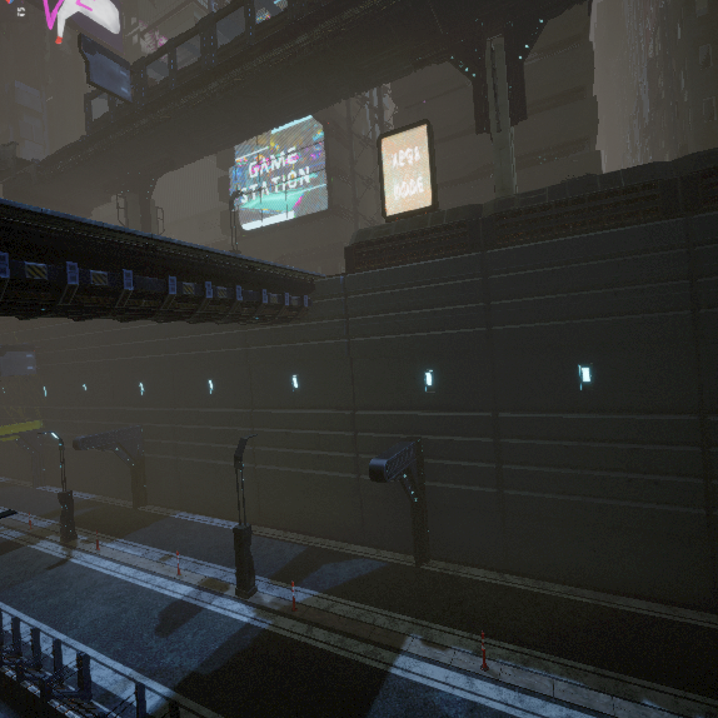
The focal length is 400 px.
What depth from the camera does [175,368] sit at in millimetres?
23319

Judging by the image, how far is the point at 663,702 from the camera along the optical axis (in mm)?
9533

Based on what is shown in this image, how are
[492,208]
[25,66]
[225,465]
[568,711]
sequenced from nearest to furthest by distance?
[568,711]
[492,208]
[225,465]
[25,66]

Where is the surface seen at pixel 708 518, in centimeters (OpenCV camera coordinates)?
(1048, 475, 1212)

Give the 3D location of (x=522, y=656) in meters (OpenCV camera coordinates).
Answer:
(4.46, 8.08, 11.18)

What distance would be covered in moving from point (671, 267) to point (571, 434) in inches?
238

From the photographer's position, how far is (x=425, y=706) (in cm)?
989

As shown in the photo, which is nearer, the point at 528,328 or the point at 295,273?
the point at 528,328

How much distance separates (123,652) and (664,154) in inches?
1650

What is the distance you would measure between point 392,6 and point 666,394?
738 inches

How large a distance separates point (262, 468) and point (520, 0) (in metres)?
24.3

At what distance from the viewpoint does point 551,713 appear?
9463 millimetres

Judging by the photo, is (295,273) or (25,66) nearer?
(295,273)

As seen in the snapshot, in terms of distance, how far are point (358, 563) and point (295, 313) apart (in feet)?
35.1

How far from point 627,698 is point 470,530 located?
21.2ft

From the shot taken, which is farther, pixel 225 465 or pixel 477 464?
pixel 225 465

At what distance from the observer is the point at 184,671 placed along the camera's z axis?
37.9 ft

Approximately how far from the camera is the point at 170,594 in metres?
15.3

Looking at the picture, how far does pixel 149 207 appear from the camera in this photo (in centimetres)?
2943

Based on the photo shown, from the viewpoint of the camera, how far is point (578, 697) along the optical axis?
32.1 ft

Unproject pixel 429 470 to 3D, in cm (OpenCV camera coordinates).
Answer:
(283, 443, 1612)

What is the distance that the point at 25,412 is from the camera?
31626 mm

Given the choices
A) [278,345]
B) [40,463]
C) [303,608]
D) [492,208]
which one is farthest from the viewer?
[40,463]
